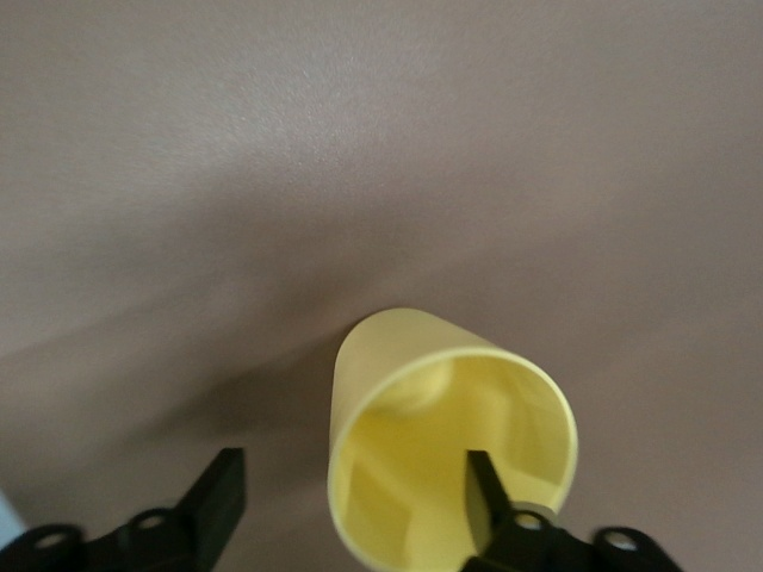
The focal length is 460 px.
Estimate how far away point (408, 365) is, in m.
0.13
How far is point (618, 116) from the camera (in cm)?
19.6
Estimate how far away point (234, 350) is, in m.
0.19
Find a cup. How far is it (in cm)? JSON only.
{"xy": [407, 368], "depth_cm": 12.5}
